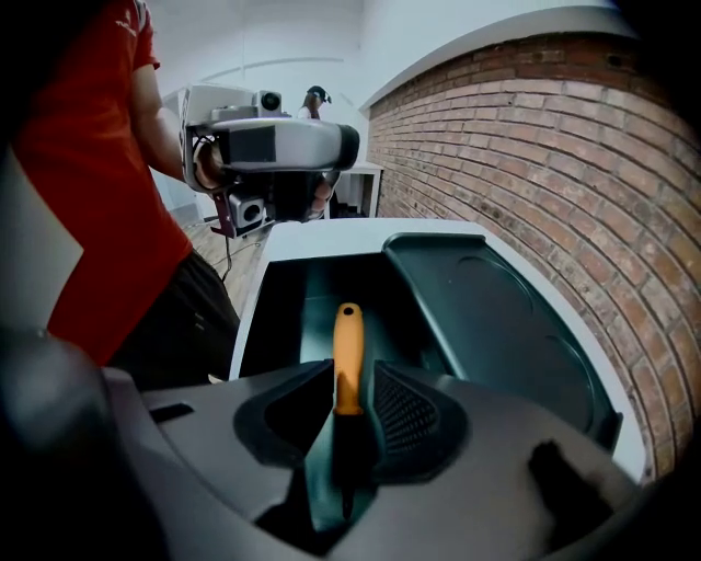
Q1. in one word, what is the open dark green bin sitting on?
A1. table

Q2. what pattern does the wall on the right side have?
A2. it has rows of reddish-brown bricks with mortar lines between them.

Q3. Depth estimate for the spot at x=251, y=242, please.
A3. ~1617 mm

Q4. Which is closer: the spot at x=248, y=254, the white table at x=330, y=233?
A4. the white table at x=330, y=233

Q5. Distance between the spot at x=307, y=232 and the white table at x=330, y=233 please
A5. ~48 mm

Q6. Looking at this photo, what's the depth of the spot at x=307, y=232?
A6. ~323 mm

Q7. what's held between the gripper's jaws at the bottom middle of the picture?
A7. it's a hand tool with an orange-yellow handle that has a hole near the end.

